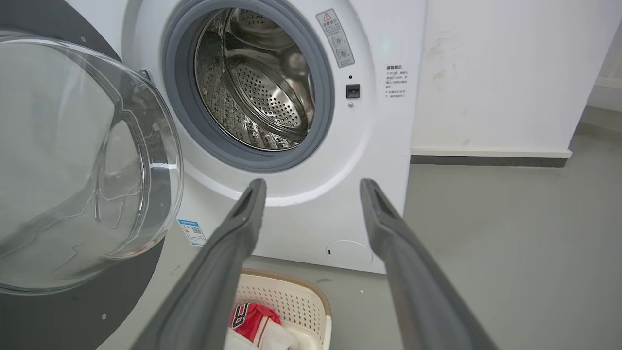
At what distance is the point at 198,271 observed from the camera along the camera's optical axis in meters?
0.069

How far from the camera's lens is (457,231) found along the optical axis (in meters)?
0.724

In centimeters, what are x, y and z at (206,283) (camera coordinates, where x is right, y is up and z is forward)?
(-2.8, -3.1, 6.7)

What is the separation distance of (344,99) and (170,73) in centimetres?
34.2

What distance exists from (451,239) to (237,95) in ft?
2.714

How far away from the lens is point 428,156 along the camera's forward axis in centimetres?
102.2

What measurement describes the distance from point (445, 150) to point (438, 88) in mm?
263

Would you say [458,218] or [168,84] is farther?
[458,218]

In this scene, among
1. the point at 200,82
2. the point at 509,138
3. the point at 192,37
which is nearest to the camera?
the point at 192,37

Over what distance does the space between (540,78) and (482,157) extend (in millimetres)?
329

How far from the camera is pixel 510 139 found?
90.4cm

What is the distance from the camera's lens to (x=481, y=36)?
0.753 m

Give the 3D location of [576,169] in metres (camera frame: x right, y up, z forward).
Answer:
(1.036, 0.014, 0.880)

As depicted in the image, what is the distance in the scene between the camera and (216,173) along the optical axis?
0.576m

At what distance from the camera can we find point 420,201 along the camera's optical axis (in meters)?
0.851

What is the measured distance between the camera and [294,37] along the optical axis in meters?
0.368

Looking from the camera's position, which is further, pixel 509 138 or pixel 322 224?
pixel 509 138

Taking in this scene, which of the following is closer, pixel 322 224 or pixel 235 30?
pixel 322 224

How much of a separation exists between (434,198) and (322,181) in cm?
55.3

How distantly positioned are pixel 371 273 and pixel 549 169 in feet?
2.836

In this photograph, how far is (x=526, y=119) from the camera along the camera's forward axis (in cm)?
84.9

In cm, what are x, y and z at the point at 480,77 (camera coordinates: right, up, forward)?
(59.8, 33.3, 81.7)

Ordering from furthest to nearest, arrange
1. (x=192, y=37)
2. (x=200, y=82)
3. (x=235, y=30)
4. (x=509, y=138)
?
(x=509, y=138) → (x=235, y=30) → (x=200, y=82) → (x=192, y=37)
